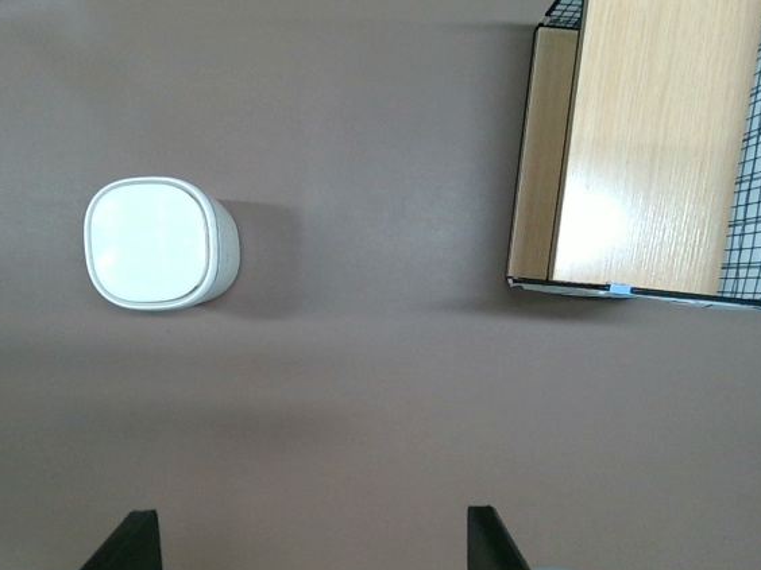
What direction, left or right, puts the gripper in line with the lid?
A. right
B. left
B
How deep is the lid relative to the fingertips, in the gripper's pointing direction?
A. 0.366 metres
B. 0.734 metres
A
